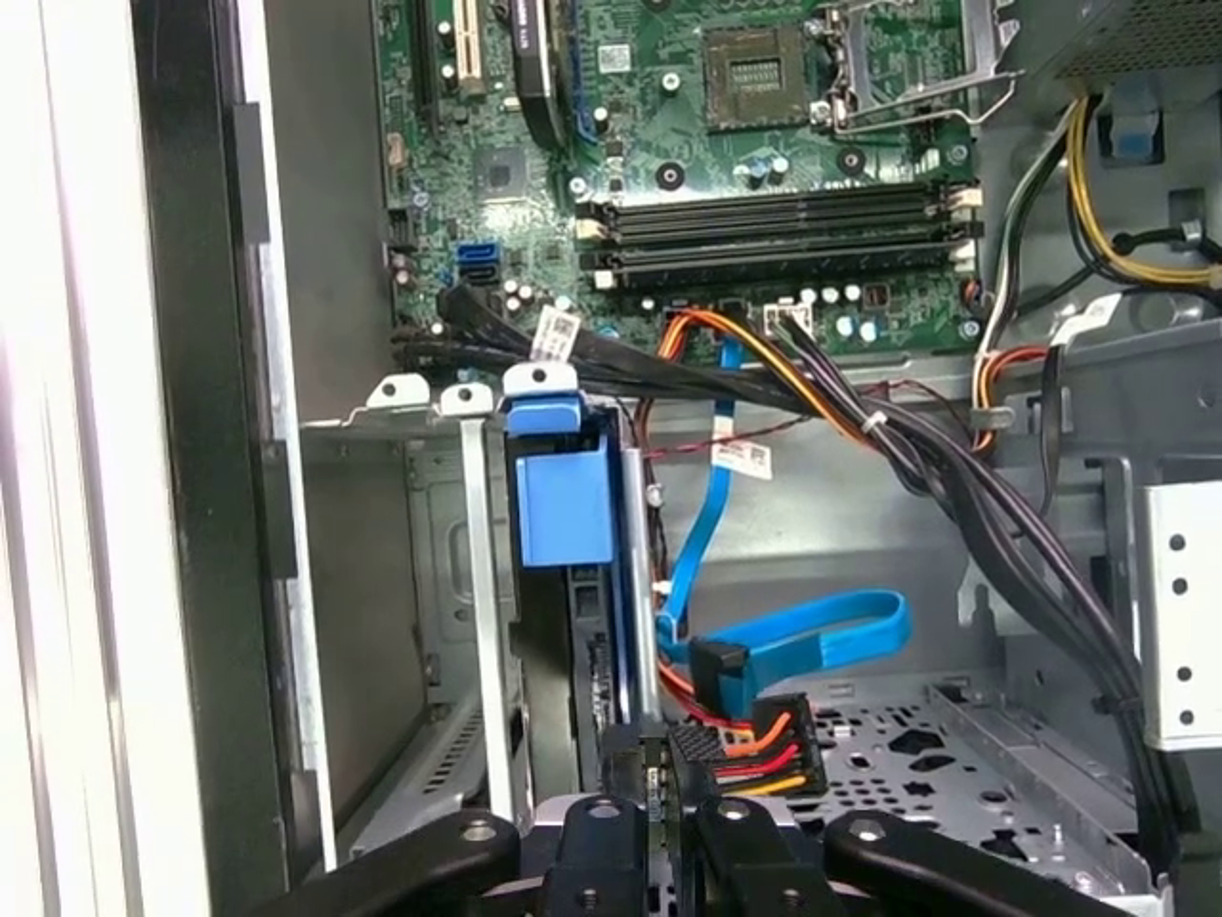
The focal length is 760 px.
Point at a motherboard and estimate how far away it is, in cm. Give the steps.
Pixel: (621, 163)
Edges: (386, 177), (972, 177)
Size in the image = 972 − 386 = 586 px
Physical size ≈ 24.6 cm
Distance from the camera = focal length × physical size ÷ size in the image = 760 × 24.6 ÷ 586 = 31.9 cm
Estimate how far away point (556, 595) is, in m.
0.186
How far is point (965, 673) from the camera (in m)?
0.335
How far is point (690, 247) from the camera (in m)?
0.313
